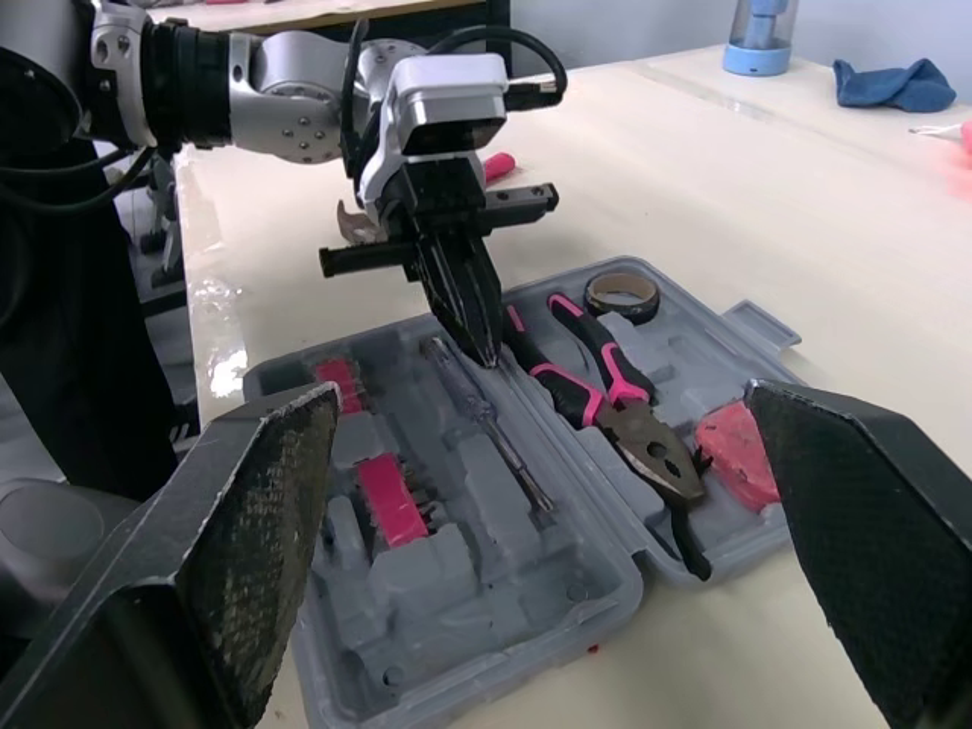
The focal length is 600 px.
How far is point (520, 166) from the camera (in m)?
0.536
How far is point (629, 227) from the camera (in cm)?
43.7
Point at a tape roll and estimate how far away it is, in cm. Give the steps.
Position in the image: (624, 295)
Edges: (587, 286), (658, 302)
Size in pixels = √((658 - 587)² + (302 - 286)²) = 73 px
Actual size ≈ 4.1 cm
Distance = focal length × actual size / size in pixels = 600 × 4.1 / 73 = 33.7 cm
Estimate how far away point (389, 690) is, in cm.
19.5
